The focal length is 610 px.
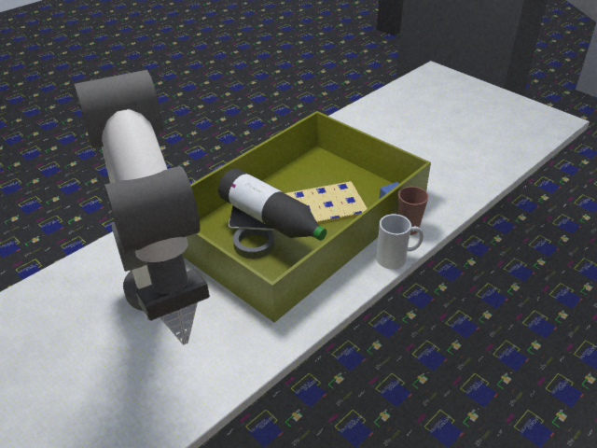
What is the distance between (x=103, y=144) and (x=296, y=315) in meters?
0.601

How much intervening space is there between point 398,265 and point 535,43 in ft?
5.510

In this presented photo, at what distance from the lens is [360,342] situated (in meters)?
2.439

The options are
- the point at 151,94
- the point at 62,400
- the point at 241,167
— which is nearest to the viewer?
the point at 151,94

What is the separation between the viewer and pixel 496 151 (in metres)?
1.861

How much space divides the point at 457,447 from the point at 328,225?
1.017 meters

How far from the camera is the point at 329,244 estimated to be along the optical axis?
138.9cm

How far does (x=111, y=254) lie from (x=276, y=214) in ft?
1.444

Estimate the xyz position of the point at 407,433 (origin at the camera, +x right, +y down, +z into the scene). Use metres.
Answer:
(0.379, 0.731, 2.134)

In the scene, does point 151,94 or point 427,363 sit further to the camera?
point 427,363

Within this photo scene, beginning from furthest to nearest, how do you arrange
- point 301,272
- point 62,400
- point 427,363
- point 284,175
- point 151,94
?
point 427,363 → point 284,175 → point 301,272 → point 62,400 → point 151,94

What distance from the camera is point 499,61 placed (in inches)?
102.14

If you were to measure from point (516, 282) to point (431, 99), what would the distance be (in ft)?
3.353

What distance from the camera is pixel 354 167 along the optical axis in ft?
5.904

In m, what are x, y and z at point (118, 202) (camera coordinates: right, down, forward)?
(-0.259, -0.031, 0.878)

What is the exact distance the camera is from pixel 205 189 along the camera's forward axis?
62.59 inches

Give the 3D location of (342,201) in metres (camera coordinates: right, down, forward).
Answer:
(0.120, -0.062, 1.660)

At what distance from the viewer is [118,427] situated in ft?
3.825

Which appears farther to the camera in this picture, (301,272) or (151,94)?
(301,272)

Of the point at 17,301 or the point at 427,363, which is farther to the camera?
the point at 427,363

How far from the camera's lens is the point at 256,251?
149.5 centimetres

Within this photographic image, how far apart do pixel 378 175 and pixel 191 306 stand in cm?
87.7

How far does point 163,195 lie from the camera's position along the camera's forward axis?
89.5cm
